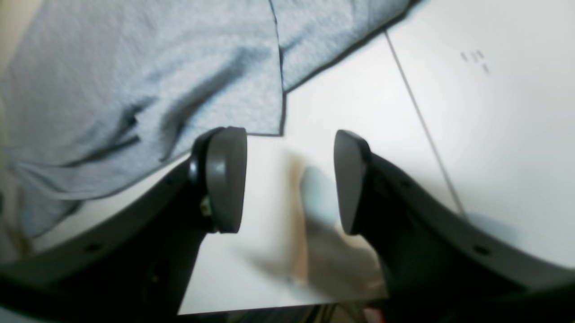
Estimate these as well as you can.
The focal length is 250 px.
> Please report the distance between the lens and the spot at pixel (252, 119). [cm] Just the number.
19
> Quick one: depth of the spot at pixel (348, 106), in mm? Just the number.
160
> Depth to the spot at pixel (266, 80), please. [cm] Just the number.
18
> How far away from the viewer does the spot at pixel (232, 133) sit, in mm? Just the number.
93
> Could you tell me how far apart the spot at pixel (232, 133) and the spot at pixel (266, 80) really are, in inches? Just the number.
4
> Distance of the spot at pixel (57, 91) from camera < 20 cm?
nope
